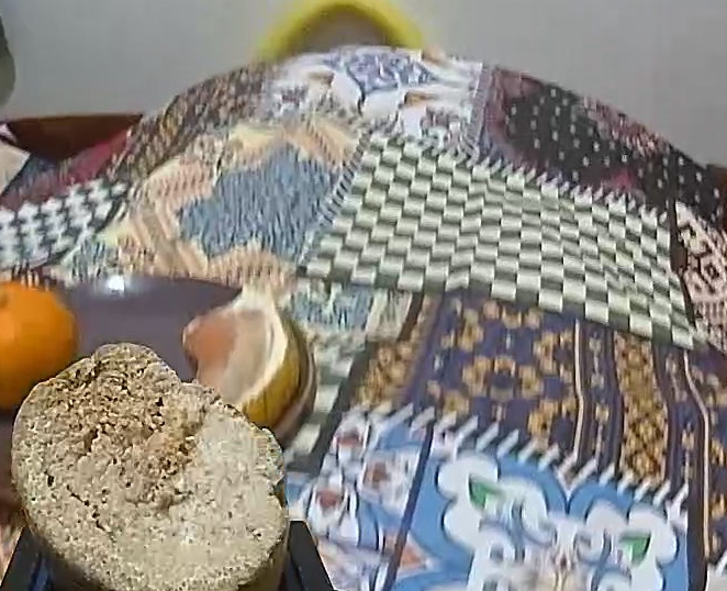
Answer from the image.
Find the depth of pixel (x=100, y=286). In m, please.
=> Roughly 0.385m.
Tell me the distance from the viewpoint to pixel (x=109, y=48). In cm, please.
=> Around 151.5cm.
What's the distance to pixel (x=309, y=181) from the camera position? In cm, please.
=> 49.7cm, roughly.
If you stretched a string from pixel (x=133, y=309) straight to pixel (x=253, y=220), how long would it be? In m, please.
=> It comes to 0.115m.
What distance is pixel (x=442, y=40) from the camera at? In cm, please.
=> It's roughly 140.0cm from the lens.
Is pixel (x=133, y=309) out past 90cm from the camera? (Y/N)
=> N
